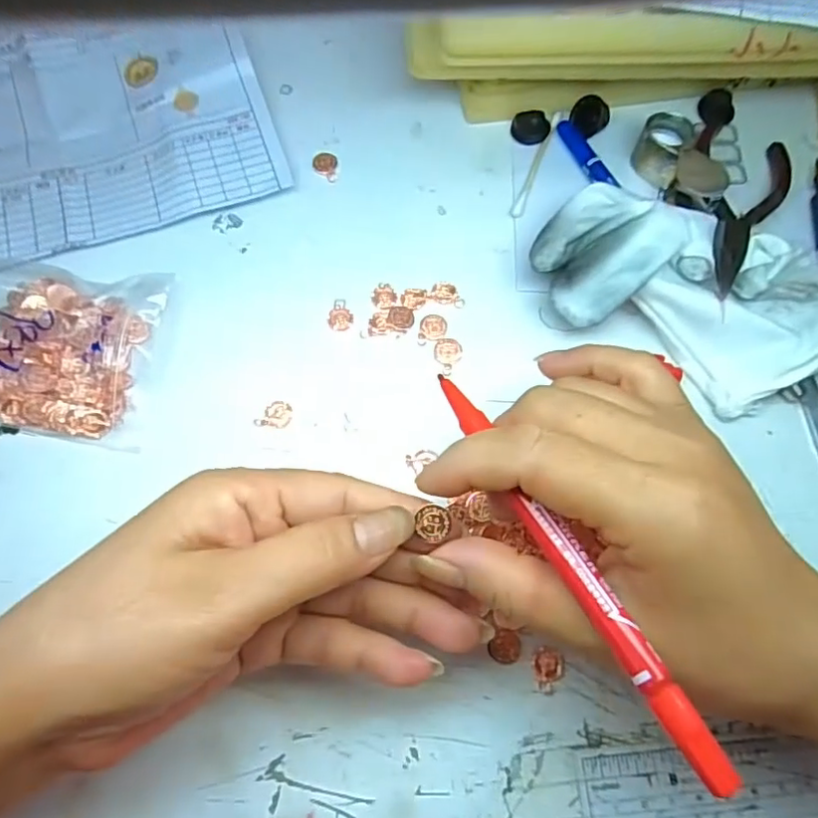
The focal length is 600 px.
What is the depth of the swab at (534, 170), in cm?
29.8
